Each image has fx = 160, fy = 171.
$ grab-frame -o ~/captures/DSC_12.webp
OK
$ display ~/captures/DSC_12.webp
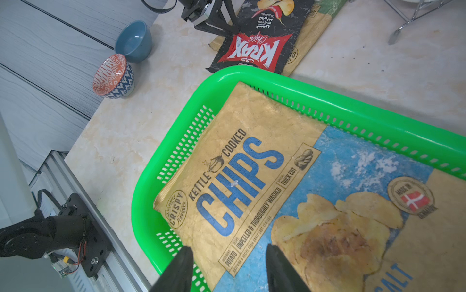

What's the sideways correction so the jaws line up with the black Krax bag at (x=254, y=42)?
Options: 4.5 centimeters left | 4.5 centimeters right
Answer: 4.5 centimeters right
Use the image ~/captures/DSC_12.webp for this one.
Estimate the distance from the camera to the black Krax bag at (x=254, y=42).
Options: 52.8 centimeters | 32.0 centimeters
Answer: 32.0 centimeters
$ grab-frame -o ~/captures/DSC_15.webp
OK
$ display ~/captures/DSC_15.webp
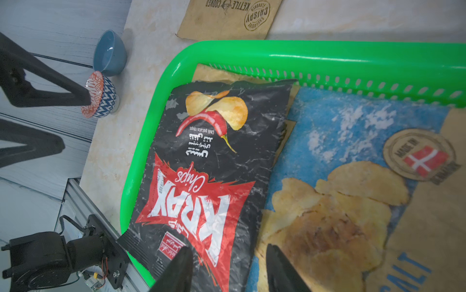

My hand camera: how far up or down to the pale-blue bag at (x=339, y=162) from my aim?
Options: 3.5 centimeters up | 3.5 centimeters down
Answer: 3.5 centimeters up
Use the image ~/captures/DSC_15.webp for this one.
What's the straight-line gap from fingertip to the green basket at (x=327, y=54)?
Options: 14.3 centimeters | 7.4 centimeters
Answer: 14.3 centimeters
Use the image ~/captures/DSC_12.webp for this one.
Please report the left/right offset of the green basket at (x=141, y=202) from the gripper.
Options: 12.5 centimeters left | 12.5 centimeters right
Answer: 12.5 centimeters left
